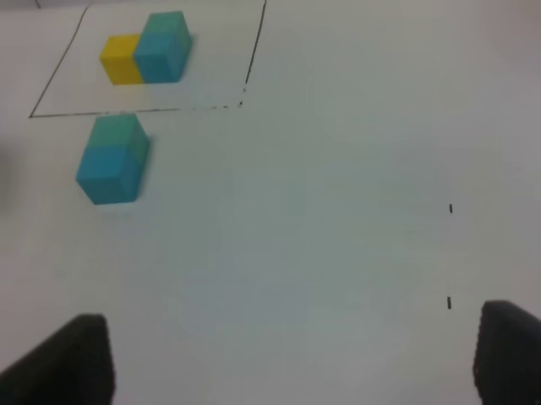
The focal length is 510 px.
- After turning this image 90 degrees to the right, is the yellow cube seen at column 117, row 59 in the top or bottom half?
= top
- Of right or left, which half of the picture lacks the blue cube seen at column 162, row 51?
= right
